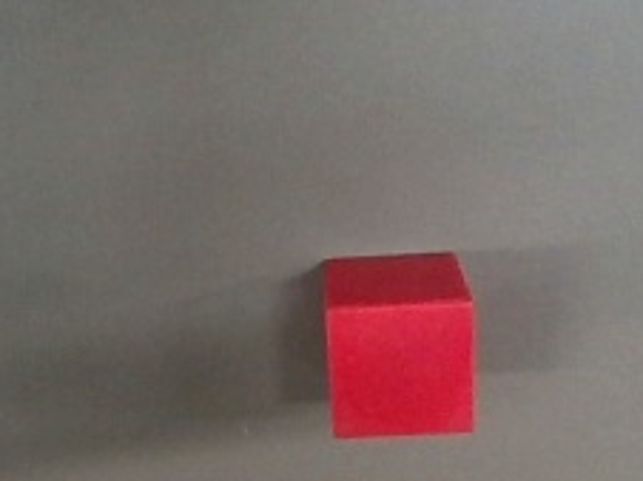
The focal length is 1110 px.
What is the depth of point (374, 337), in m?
0.265
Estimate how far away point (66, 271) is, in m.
0.294
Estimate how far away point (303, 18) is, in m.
0.270
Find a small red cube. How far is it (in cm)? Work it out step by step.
Position in the image: (399, 311)
Edges: (397, 257), (404, 434)
Size in the image = √((404 - 397)² + (434 - 257)²) = 177 px
True size ≈ 4.5 cm
Distance from the camera = focal length × true size / size in the image = 1110 × 4.5 / 177 = 28.2 cm
